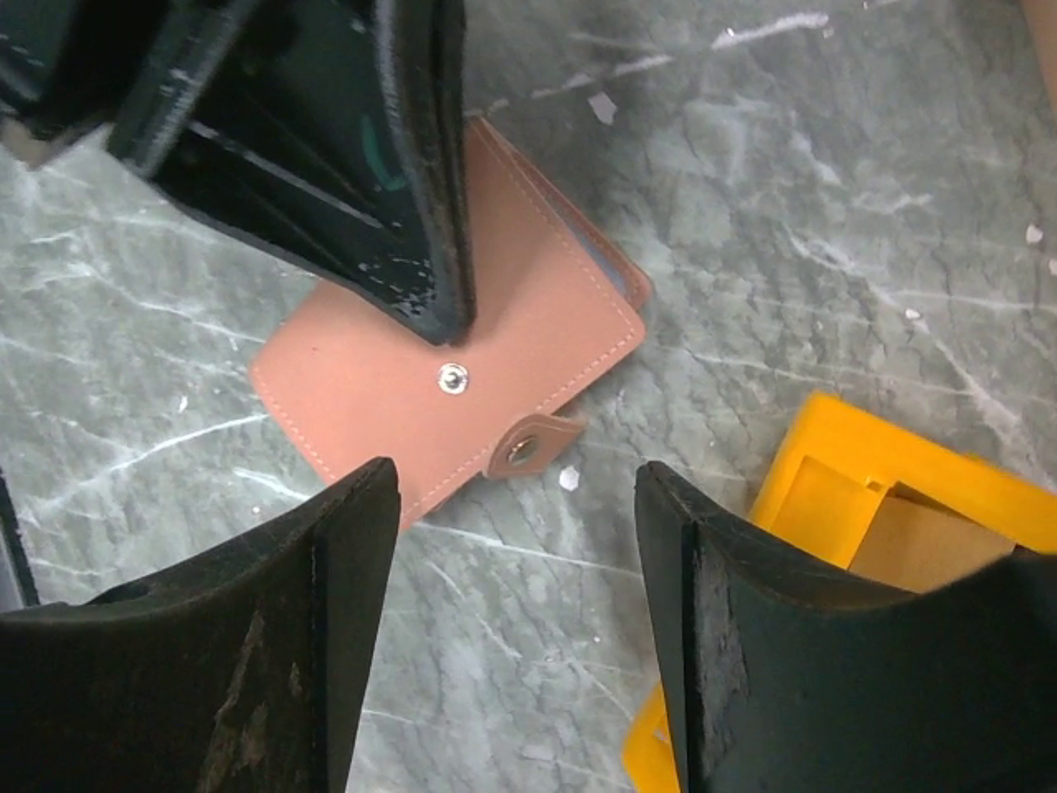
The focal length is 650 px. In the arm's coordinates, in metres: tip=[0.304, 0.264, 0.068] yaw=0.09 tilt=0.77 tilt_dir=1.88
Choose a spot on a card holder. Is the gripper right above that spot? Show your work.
Card holder: pixel (350, 384)
Where the gripper would land: (558, 431)
Offset right in the image ≈ -0.061 m
Offset up in the image ≈ 0.014 m
Image right, in the arm's axes = (cos(yaw), sin(yaw)) = (cos(0.09), sin(0.09)) = (0.996, 0.090)
Image up, in the arm's axes = (-sin(yaw), cos(yaw)) = (-0.090, 0.996)
Move = offset right · image right + offset up · image up = -0.061 · (0.996, 0.090) + 0.014 · (-0.090, 0.996) = (-0.062, 0.008) m
New position = tip + move = (0.304, 0.264) + (-0.062, 0.008) = (0.242, 0.272) m
Length of the move = √((-0.062)² + 0.008²) = 0.063 m
Lined up (within 0.02 m)? 0.063 ≥ 0.02, so no
